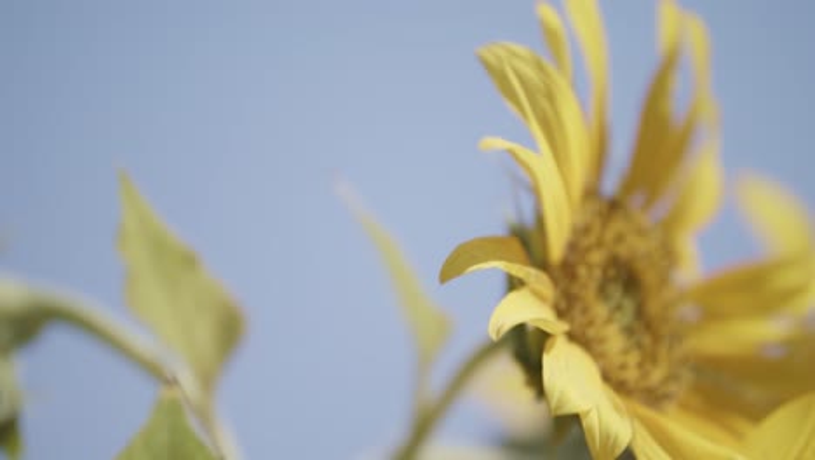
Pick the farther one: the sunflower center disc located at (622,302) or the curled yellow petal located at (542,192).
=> That's the sunflower center disc.
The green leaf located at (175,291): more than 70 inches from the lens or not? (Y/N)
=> N
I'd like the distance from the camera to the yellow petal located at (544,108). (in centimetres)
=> Somewhere near 61.2 centimetres.
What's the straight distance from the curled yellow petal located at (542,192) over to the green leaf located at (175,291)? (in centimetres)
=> ~18.4 centimetres
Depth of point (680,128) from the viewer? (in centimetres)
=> 78.2 centimetres.
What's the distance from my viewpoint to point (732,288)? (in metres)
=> 0.785 metres or so.
